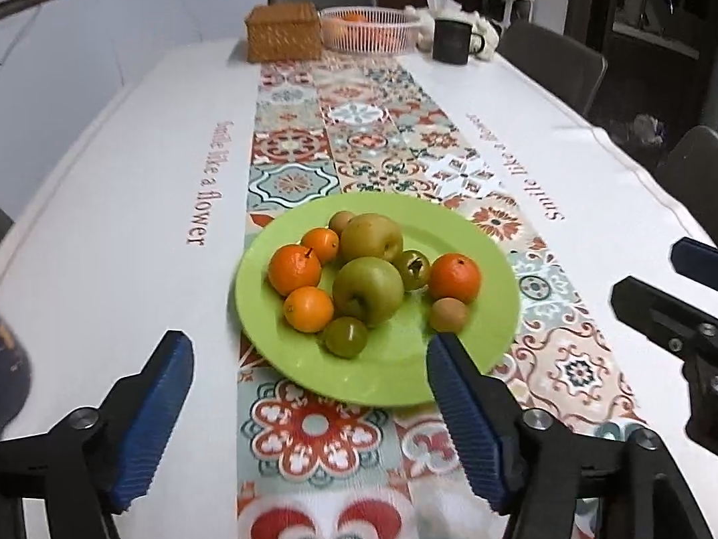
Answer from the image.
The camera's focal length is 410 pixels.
toward the green apple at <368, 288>, the camera-relative depth direction for the black mug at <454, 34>: closer
For the wicker box at <282, 31> to get to the black mug, it must be dragged across the image to the right.
In distance from the camera, the green apple compared with the white basket at <387, 31> is closer.
Sliding the white basket at <387, 31> over to the green apple would move it in the image in this vertical direction: down.
